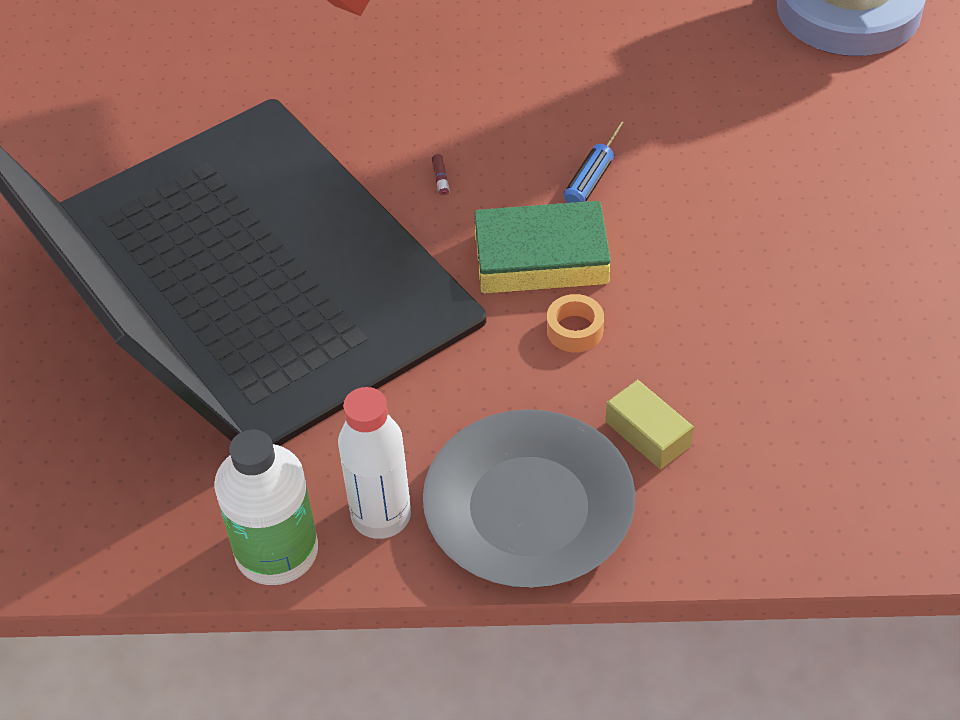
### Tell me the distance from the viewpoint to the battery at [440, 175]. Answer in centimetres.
142 cm

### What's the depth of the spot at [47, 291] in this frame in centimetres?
136 cm

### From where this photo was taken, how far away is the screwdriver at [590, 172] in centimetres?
140 cm

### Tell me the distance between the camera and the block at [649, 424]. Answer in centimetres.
122 cm

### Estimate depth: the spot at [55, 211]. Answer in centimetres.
130 cm

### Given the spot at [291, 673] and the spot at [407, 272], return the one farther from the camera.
the spot at [291, 673]

